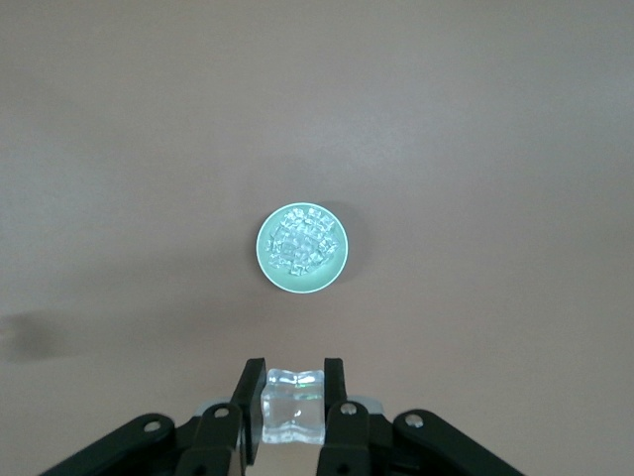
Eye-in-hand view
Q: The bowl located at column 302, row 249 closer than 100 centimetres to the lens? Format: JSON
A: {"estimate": true}
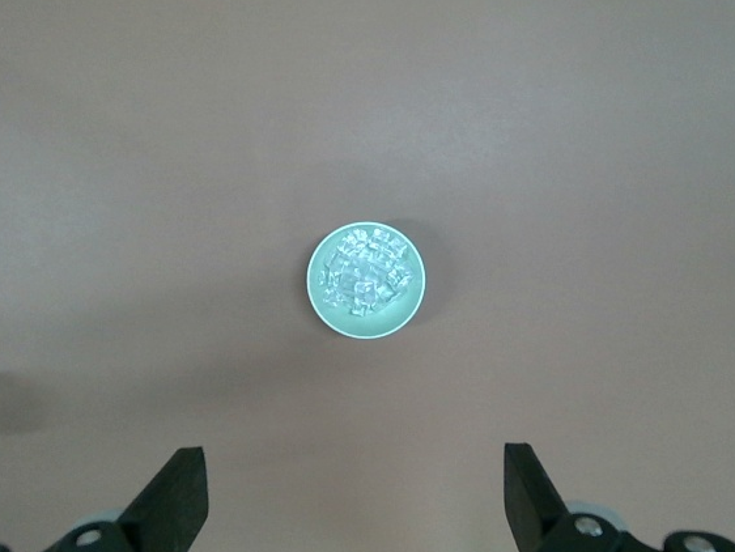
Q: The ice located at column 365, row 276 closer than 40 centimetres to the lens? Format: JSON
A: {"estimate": false}
